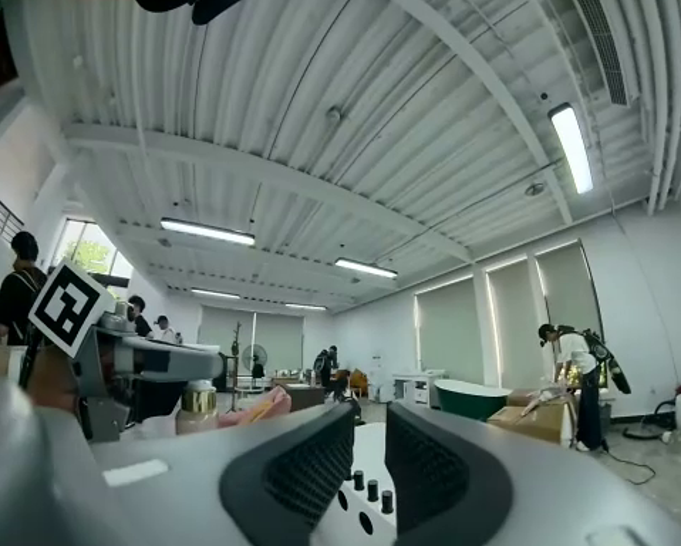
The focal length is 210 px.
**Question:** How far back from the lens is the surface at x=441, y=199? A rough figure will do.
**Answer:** approx. 2.4 m

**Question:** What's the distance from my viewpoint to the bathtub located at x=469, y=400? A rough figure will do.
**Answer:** approx. 2.3 m

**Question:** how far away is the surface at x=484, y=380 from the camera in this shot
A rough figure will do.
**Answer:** approx. 2.8 m

